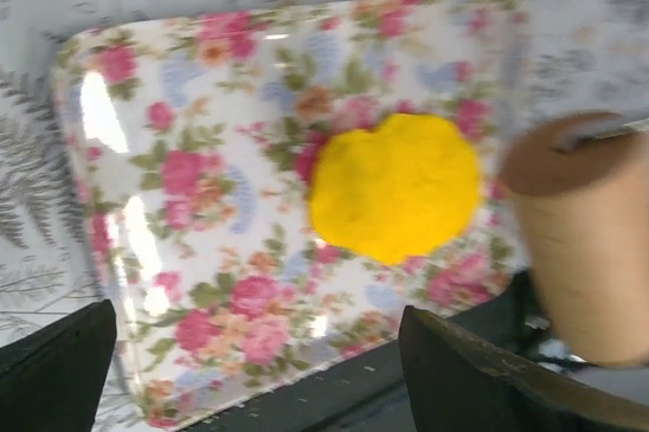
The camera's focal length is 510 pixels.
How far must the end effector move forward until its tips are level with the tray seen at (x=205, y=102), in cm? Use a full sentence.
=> The remaining forward travel before the fingers are even with the tray seen at (x=205, y=102) is 14.6 cm.
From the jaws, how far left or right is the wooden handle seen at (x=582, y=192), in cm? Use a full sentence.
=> Laterally, the wooden handle seen at (x=582, y=192) lies away from the gripper tips by 9.5 cm to the right.
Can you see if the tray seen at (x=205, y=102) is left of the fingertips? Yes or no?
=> Yes
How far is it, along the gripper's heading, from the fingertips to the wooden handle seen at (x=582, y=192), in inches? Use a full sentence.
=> Measured along the approach axis, the fingertips are short of the wooden handle seen at (x=582, y=192) by 1.1 in.
